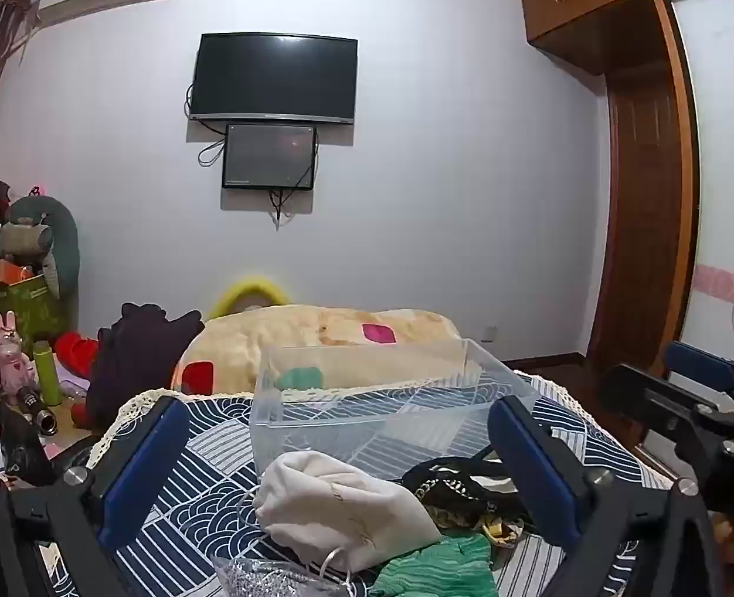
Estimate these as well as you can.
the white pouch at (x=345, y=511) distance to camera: 0.183m
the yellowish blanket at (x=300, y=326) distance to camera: 0.839m
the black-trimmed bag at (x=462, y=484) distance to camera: 0.202m
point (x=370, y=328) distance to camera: 0.922m
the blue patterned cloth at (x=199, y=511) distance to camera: 0.230m
